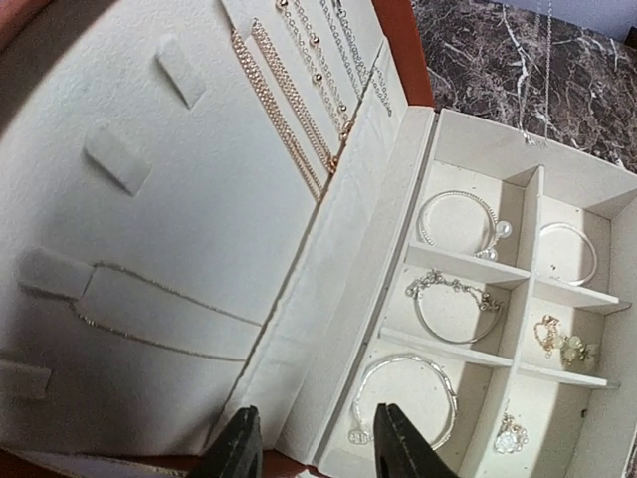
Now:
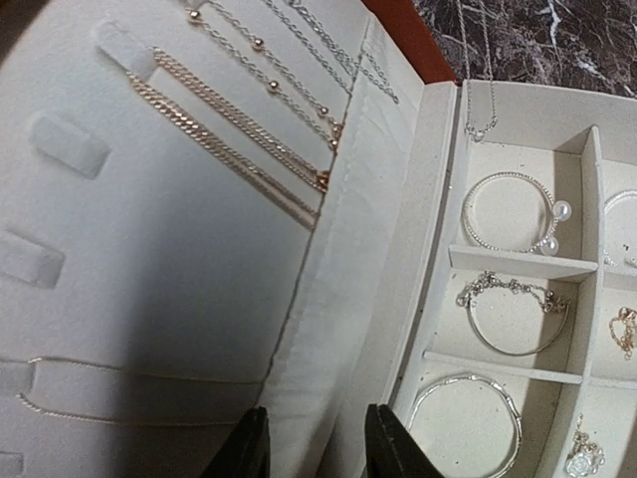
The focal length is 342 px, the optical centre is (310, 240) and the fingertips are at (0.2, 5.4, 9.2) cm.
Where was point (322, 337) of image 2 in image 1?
[313, 293]
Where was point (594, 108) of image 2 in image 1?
[544, 151]
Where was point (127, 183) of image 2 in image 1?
[211, 121]
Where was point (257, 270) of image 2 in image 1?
[278, 223]
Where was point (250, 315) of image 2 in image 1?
[267, 259]
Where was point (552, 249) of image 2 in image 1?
[492, 259]
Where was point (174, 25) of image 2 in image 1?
[267, 5]
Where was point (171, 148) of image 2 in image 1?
[246, 104]
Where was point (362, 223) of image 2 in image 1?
[354, 205]
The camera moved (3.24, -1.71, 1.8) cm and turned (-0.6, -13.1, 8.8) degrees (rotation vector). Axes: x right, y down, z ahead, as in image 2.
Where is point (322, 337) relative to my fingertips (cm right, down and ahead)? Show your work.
Match in image 1: (313, 293)
Lens distortion: small
Without the rotation = (313, 293) rotated by (0.6, 13.1, -8.8) degrees = (401, 284)
Shift in x = 401 − 322 = 79 px
Pixels from centre = 401 − 310 = 91 px
Depth = (focal length × move right − pixels from centre × move ahead) ÷ shift = (342 × 3.24 − 91 × 1.8) ÷ 79 = (1108.08 − 163.8) ÷ 79 = 944.28 ÷ 79 = 12.0 cm
Right of the camera = (x − centre x) × depth ÷ focal length = (322 − 310) × 12.0 ÷ 342 = 0.4 cm
Down from the camera = (y − centre y) × depth ÷ focal length = (337 − 240) × 12.0 ÷ 342 = 3.4 cm
Offset = (right, down, depth) − fingertips = (0.4, 3.4, 12.0) − (0.2, 5.4, 9.2) = (0.2, -2.0, 2.8) cm
Between the fingers? no
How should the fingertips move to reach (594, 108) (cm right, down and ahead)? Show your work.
Match in image 1: (544, 151)
Lens distortion: too large to triangulate
Depth by eye ≈ 12.7 cm
Right of the camera ≈ 15.0 cm
Down from the camera ≈ -7.0 cm
Offset = (right, down, depth) − fingertips = (15.0, -7.0, 12.7) − (0.2, 5.4, 9.2) = (14.8, -12.4, 3.5) cm
Between the fingers? no
